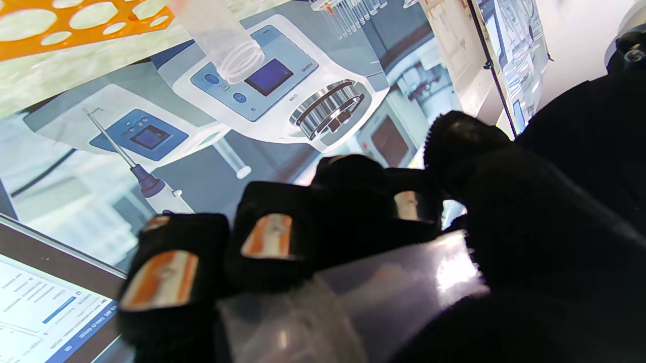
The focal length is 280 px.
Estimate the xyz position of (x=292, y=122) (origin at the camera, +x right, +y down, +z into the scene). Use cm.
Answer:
(-7.8, -16.3, 74.7)

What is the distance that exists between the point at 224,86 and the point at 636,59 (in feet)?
2.141

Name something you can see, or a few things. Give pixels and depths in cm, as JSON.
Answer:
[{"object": "uncapped tube", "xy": [222, 41], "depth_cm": 16.7}]

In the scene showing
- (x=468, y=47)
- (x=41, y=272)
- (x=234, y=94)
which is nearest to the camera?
(x=41, y=272)

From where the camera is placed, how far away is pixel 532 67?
6.717ft

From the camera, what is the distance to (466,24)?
2.587m

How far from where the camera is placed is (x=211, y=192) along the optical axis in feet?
1.925

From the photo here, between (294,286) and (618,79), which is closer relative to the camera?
(294,286)

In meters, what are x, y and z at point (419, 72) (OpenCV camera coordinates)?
(0.431, -0.484, 1.210)

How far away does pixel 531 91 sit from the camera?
6.393 feet

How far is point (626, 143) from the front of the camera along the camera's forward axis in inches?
5.96

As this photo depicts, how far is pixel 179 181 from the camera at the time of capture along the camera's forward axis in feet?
1.812

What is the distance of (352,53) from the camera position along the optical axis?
979mm

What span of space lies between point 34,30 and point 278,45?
0.687 meters

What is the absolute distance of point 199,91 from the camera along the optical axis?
603 mm

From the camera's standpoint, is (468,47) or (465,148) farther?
(468,47)

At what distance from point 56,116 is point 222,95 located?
0.295 meters

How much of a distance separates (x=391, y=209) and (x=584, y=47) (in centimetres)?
404.6
